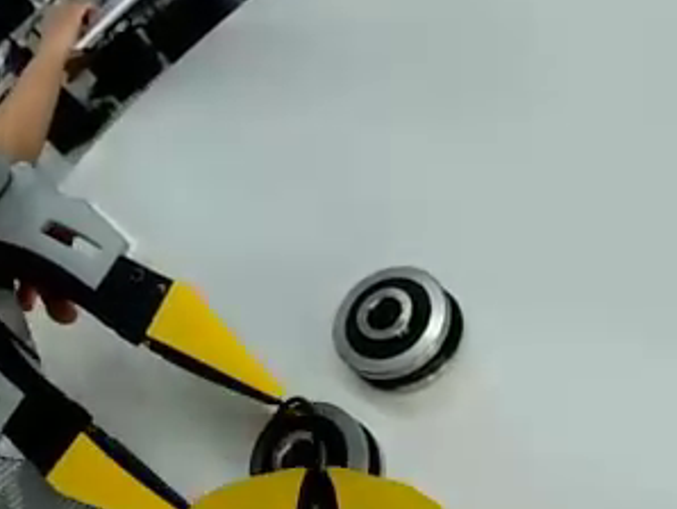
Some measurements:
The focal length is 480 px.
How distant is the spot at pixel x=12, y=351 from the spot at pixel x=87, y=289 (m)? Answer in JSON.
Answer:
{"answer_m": 0.037}
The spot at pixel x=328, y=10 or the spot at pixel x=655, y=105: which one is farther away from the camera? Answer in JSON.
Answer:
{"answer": "spot at pixel x=328, y=10"}
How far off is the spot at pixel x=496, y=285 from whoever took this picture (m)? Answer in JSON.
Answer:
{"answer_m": 0.170}
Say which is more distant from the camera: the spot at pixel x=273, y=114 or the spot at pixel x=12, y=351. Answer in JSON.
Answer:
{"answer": "spot at pixel x=273, y=114"}
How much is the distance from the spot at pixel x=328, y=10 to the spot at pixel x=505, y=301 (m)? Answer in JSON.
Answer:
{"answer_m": 0.368}
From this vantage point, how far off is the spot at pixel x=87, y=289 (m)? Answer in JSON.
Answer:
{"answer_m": 0.142}
